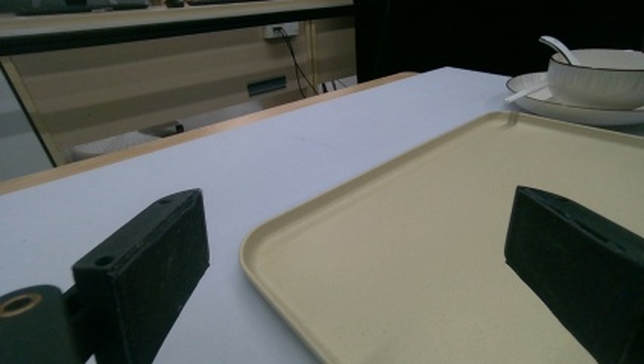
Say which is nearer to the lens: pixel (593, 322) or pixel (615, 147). pixel (593, 322)
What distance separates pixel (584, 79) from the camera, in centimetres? 34.9
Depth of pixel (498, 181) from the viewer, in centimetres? 28.7
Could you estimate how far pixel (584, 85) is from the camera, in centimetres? 35.2
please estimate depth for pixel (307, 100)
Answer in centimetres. 58.7
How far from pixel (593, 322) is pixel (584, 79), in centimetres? 38.4
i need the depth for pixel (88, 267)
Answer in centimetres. 5.7
